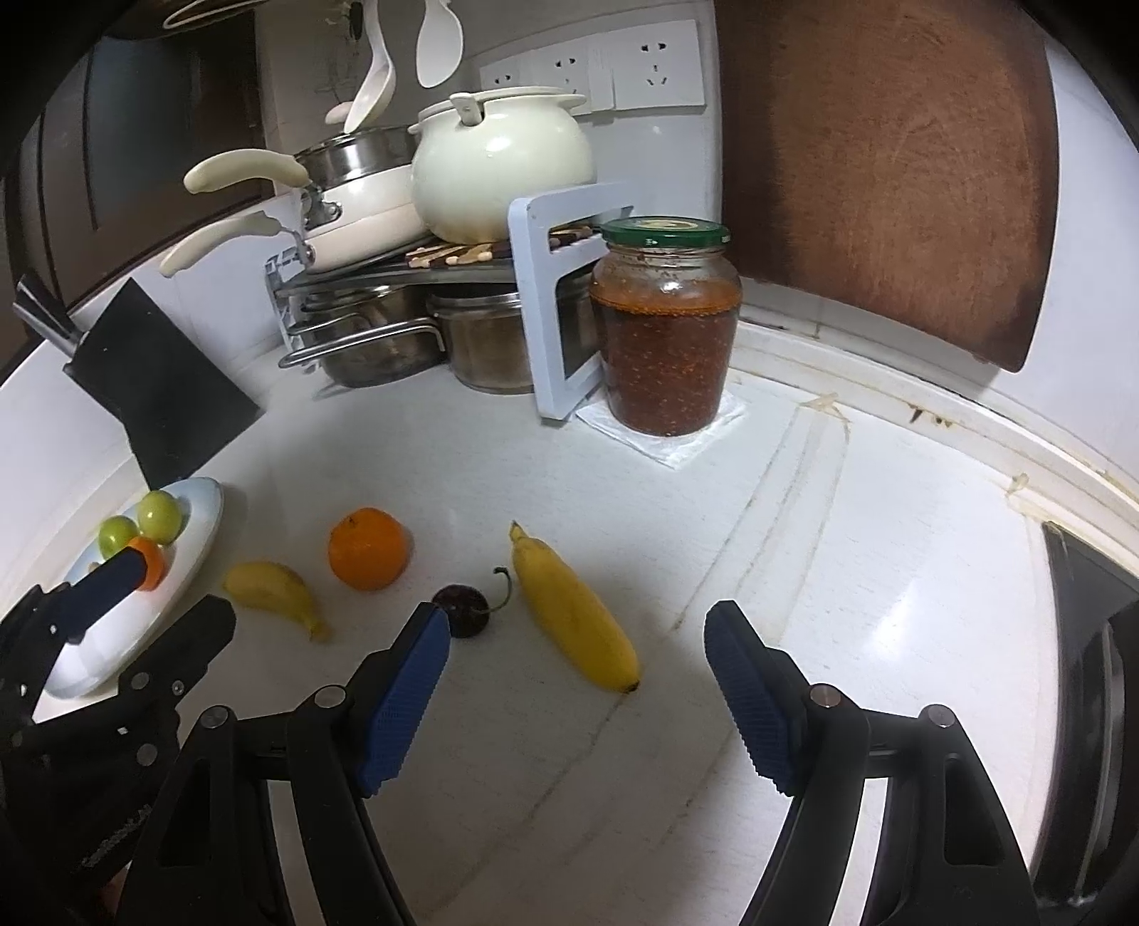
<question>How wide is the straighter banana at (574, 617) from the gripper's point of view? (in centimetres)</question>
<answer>2.9 cm</answer>
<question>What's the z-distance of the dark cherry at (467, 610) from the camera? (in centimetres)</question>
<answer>19.7 cm</answer>
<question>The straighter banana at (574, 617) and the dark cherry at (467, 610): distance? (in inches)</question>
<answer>2.0 in</answer>
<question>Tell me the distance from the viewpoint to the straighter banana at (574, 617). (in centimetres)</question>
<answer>18.3 cm</answer>
